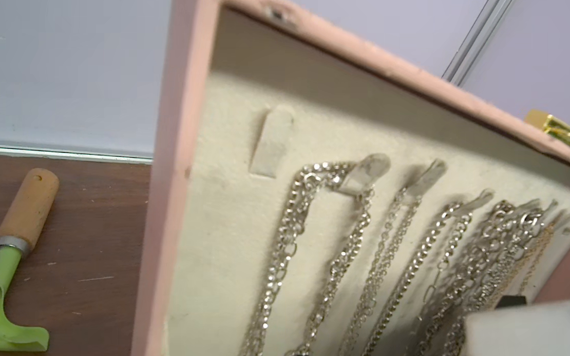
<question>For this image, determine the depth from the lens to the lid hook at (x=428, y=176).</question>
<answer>103 mm.</answer>
